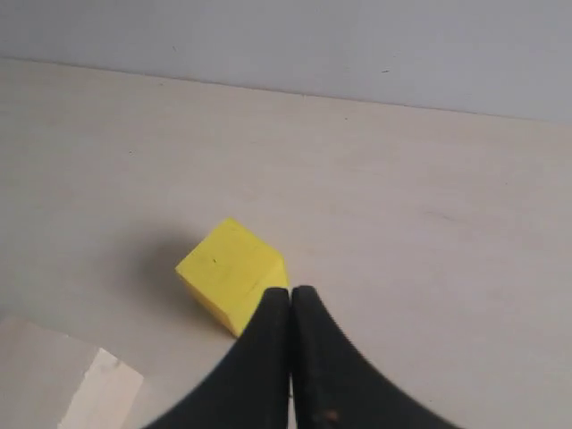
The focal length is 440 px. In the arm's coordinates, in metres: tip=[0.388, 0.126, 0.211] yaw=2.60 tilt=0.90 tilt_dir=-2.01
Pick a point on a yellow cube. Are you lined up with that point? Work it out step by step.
Yellow cube: pixel (229, 270)
Spot straight below the gripper: (320, 411)
Error right in the image ≈ -0.064 m
Error up in the image ≈ 0.091 m
Image right, in the arm's axes = (cos(yaw), sin(yaw)) = (cos(2.60), sin(2.60)) = (-0.857, 0.516)
Image up, in the arm's axes = (-sin(yaw), cos(yaw)) = (-0.516, -0.857)
Move = error right × image right + error up × image up = -0.064 × (-0.857, 0.516) + 0.091 × (-0.516, -0.857) = (0.008, -0.111) m
Target = tip + move = (0.388, 0.126) + (0.008, -0.111) = (0.396, 0.015) m
Distance to move = √(0.008² + (-0.111)²) = 0.111 m
Lined up (within 0.02 m)? 0.111 ≥ 0.02, so no
